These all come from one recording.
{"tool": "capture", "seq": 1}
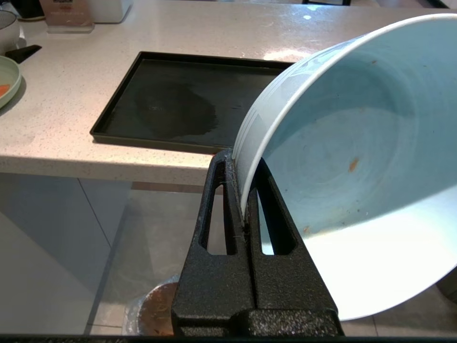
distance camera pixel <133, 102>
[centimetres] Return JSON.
{"value_cm": 49}
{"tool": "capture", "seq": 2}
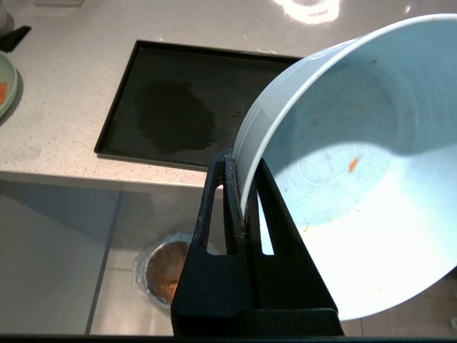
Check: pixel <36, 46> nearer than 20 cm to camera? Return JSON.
{"value": false}
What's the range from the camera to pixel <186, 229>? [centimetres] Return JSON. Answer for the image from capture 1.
{"value_cm": 129}
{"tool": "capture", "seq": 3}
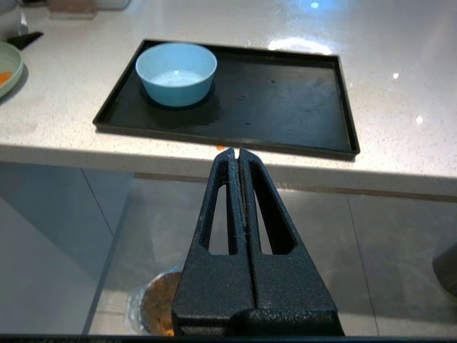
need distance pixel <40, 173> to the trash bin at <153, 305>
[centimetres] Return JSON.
{"value_cm": 46}
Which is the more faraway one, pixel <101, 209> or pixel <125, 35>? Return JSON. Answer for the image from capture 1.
{"value": "pixel <101, 209>"}
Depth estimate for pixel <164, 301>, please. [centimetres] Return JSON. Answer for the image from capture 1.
{"value_cm": 85}
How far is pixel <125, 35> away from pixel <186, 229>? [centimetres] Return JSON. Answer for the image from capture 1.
{"value_cm": 82}
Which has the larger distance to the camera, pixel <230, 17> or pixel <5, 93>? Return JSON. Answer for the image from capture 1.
{"value": "pixel <230, 17>"}
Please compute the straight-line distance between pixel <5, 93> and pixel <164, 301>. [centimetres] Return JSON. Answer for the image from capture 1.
{"value_cm": 65}
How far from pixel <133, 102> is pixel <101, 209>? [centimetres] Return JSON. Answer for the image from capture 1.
{"value_cm": 62}
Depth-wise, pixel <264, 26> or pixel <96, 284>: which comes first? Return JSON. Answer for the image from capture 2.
{"value": "pixel <264, 26>"}
